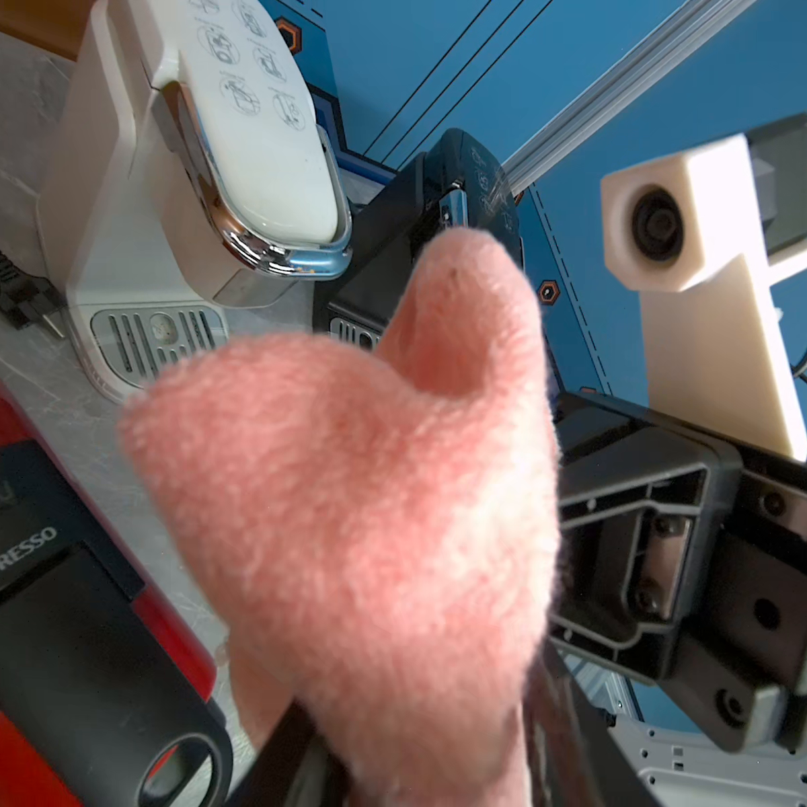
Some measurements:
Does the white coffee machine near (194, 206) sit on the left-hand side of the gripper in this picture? Yes
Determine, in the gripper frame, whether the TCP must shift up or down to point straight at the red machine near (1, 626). down
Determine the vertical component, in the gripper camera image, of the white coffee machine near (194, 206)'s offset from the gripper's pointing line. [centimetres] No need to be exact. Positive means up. 6
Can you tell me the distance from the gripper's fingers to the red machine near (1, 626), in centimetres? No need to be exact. 15
